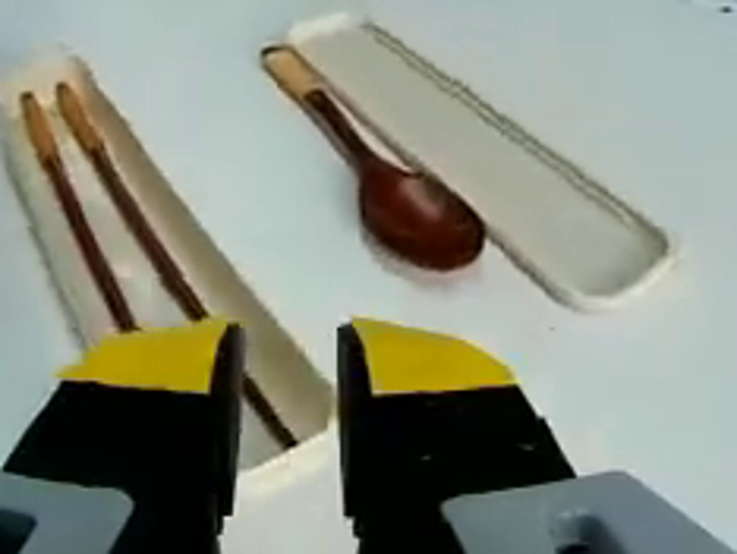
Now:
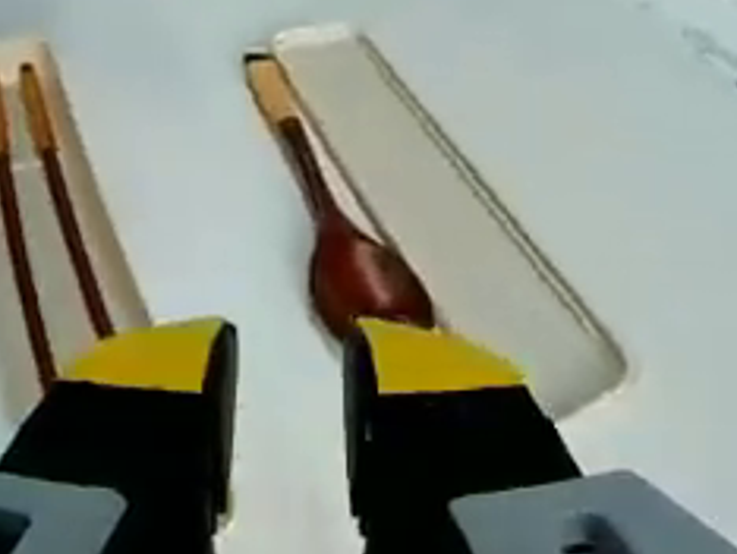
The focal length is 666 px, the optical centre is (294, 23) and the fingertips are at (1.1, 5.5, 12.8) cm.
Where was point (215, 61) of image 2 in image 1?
[236, 58]
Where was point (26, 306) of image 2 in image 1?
[100, 282]
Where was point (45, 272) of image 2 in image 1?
[114, 251]
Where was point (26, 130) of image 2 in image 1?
[72, 138]
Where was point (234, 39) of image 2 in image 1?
[249, 39]
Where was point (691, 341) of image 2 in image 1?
[724, 220]
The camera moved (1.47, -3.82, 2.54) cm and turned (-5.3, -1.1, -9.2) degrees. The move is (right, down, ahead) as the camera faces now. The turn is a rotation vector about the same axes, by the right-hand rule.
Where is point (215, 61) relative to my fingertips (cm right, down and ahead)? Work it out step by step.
In image 1: (236, 58)
Lens distortion: small
With the camera's turn undone = (236, 58) rotated by (5.3, 1.1, 9.2) degrees = (249, -12)
Parallax in y = -12 - 61 = -73 px
Pixels from centre = -12 - 23 = -35 px
Depth = (focal length * move down - pixels from centre * move ahead) / parallax = (666 * (-3.82) - (-35) * 2.54) / (-73) = (-2544.12 - (-88.9)) / (-73) = -2455.22 / (-73) = 33.6 cm
Right of the camera = (x - centre x) * depth / focal length = (215 - 294) * 33.6 / 666 = -4.0 cm
Down from the camera = (y - centre y) * depth / focal length = (61 - 23) * 33.6 / 666 = 1.9 cm
Offset = (right, down, depth) - fingertips = (-4.0, 1.9, 33.6) - (1.1, 5.5, 12.8) = (-5.1, -3.6, 20.8) cm
Between the fingers? no
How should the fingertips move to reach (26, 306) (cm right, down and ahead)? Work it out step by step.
In image 1: (100, 282)
Lens distortion: too large to triangulate
Estimated depth: about 19.8 cm
Right of the camera: about -9.1 cm
Down from the camera: about 9.6 cm
Offset = (right, down, depth) - fingertips = (-9.1, 9.6, 19.8) - (1.1, 5.5, 12.8) = (-10.2, 4.1, 7.0) cm
Between the fingers? no
